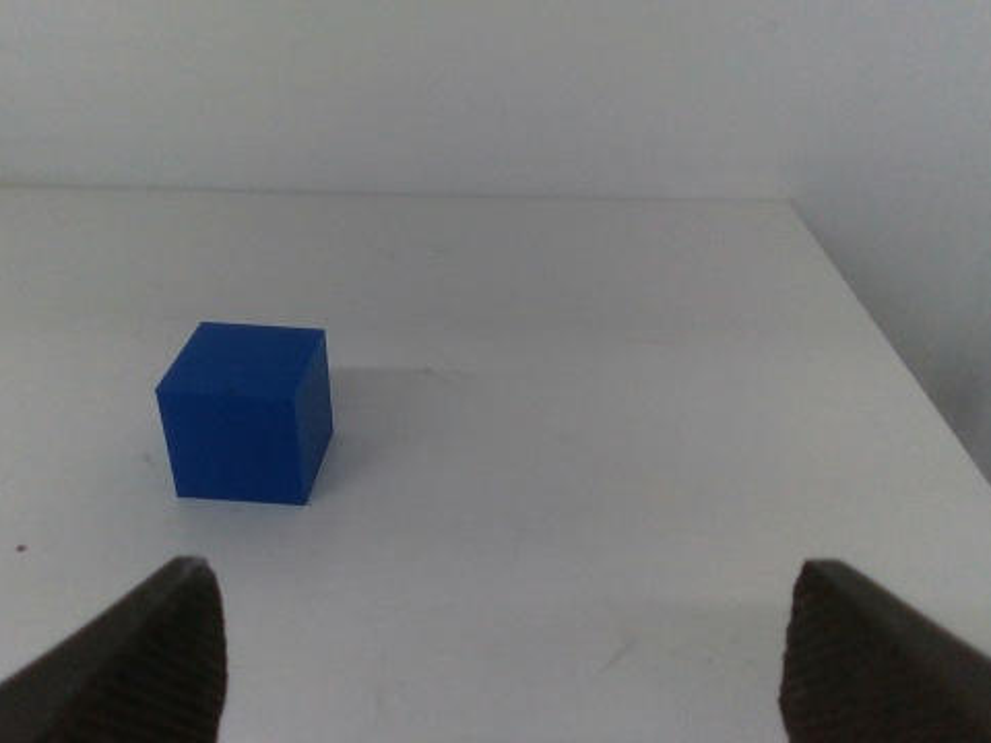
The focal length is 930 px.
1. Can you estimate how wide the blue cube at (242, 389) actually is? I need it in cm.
The blue cube at (242, 389) has a width of 7.1 centimeters.
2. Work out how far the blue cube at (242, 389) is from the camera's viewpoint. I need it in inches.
The camera sees the blue cube at (242, 389) at a depth of 13.2 inches.
